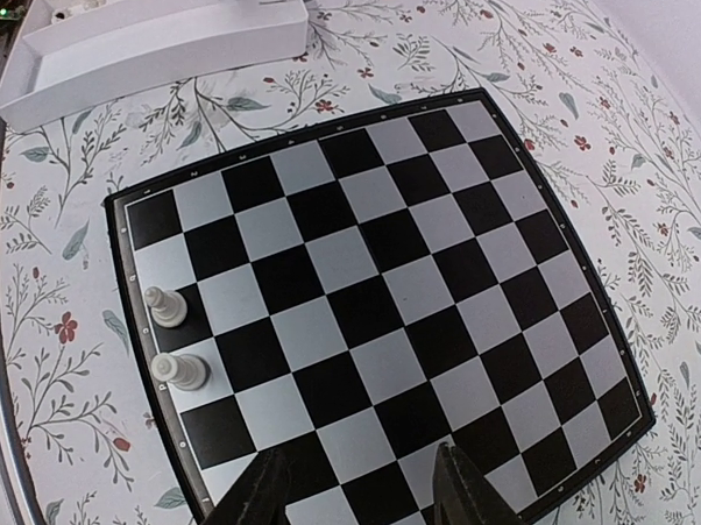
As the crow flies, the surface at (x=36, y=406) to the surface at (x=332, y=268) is 8.2 in.
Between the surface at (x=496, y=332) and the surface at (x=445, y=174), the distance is 4.1 in.
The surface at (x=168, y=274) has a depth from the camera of 8.0 in.
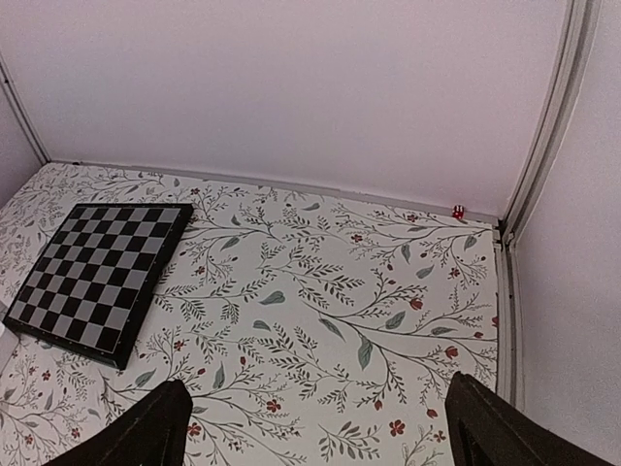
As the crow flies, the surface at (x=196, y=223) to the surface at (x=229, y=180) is 4.4 in.
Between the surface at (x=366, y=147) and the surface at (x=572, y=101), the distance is 11.8 in.
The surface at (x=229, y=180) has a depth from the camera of 22.6 in.
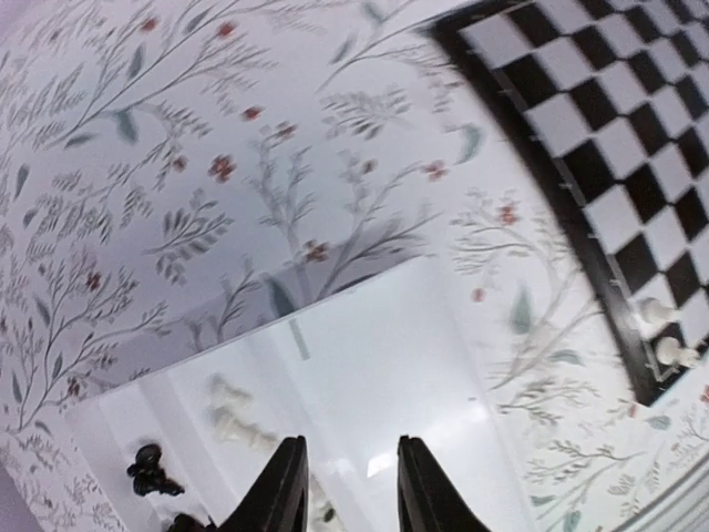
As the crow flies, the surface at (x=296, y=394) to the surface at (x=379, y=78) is 7.8 in.
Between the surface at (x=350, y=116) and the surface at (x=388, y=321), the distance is 4.8 in.
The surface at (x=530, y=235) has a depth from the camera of 8.1 in.
